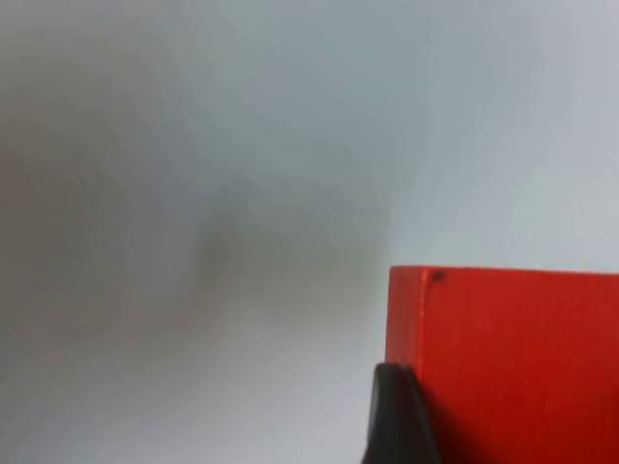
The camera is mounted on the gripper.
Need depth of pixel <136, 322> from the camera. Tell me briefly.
The camera is 7.8 inches from pixel <136, 322>.
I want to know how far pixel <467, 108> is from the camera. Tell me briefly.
Its depth is about 10.6 inches.
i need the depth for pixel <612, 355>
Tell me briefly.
I'd estimate 4.1 inches.
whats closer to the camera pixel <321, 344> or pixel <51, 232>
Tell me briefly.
Pixel <51, 232>, by the look of it.
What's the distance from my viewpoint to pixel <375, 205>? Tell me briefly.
I'd say 9.6 inches.
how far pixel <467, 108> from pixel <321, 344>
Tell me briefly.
Close to 5.0 inches.
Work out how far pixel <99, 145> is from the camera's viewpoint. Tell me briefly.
It's 7.7 inches away.
